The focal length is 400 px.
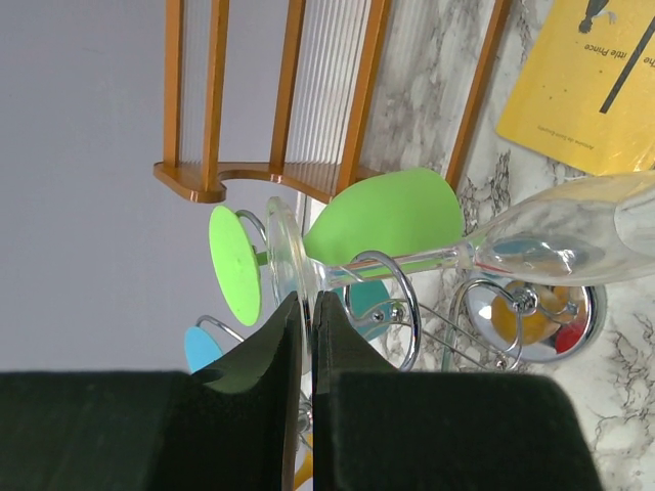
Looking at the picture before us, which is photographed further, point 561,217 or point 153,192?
point 153,192

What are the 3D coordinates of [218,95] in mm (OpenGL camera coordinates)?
(-93, 128, -329)

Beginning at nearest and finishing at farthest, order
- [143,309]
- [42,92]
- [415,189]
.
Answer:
[415,189] < [42,92] < [143,309]

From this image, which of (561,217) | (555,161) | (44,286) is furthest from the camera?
(44,286)

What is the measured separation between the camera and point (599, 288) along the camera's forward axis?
0.392 meters

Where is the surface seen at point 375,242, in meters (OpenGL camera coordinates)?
(0.029, 0.005, -0.265)

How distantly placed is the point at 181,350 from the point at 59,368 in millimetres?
177

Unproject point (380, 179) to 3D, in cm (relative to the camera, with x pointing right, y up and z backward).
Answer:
(3.6, 5.3, -29.8)

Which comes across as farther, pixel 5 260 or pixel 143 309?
pixel 143 309

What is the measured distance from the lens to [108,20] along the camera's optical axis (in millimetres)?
471

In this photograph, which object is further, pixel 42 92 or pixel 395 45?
pixel 395 45

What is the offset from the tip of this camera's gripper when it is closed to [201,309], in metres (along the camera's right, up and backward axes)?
(-0.214, -0.081, -0.531)

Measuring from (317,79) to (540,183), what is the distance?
36.9 cm

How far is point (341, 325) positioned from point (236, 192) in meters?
0.588

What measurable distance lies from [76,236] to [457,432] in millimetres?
596

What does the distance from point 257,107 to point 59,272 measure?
354 mm

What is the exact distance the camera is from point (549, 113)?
1.304 ft

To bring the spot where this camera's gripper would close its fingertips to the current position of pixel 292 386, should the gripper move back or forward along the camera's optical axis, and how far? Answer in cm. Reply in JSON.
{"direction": "back", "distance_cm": 5.4}

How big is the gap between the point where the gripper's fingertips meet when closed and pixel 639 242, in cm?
14.7

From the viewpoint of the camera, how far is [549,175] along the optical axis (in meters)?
0.419

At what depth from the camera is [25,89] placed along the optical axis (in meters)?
0.439

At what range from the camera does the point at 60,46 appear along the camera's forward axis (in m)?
0.449

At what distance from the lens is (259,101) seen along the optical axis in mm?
600

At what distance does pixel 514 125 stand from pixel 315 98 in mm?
318

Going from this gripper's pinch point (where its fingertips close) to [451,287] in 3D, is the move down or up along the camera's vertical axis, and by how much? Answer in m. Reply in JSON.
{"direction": "down", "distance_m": 0.030}

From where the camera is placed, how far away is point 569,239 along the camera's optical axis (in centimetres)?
18.3

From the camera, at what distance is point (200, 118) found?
0.412 m
